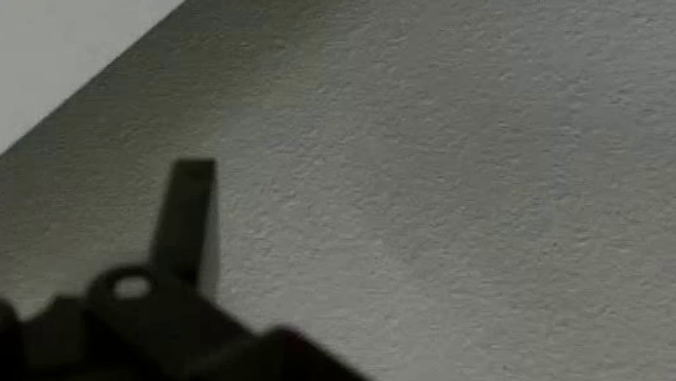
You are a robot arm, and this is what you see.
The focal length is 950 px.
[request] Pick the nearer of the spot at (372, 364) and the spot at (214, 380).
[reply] spot at (214, 380)
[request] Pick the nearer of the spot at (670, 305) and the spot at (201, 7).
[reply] spot at (670, 305)
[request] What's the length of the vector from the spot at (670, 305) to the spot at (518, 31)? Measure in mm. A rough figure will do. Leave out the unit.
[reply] 183
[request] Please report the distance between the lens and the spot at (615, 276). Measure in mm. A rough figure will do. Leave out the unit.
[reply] 540
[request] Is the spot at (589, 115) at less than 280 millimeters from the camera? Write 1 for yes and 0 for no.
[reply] 0
